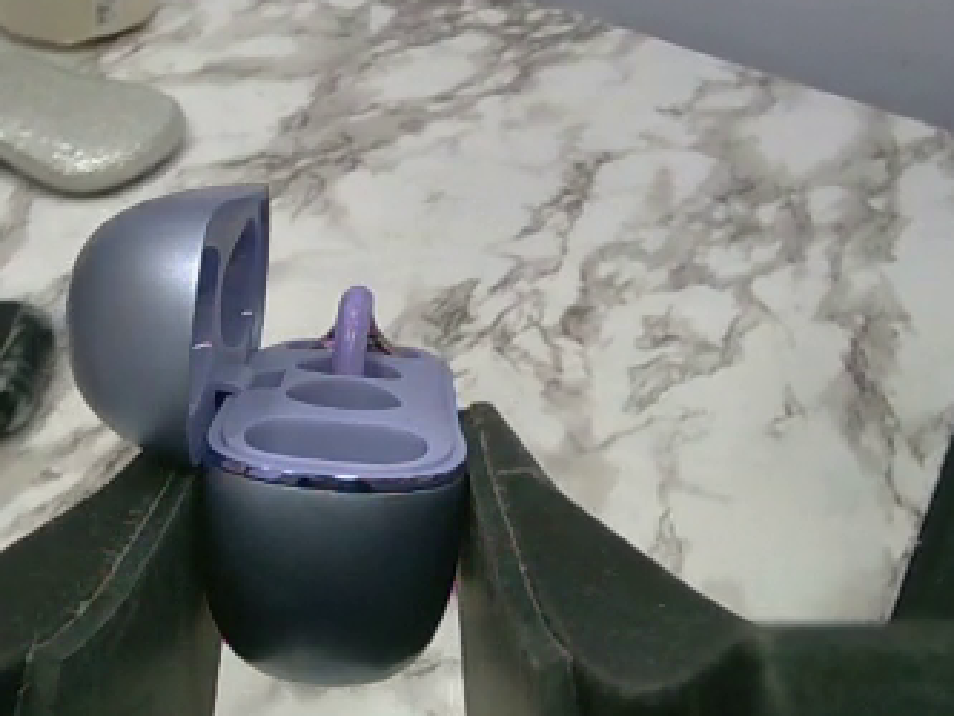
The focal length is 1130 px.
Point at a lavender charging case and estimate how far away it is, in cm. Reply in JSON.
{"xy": [336, 471], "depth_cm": 10.7}
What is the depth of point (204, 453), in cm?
11.5
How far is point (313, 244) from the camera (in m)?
0.526
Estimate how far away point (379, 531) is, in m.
0.106
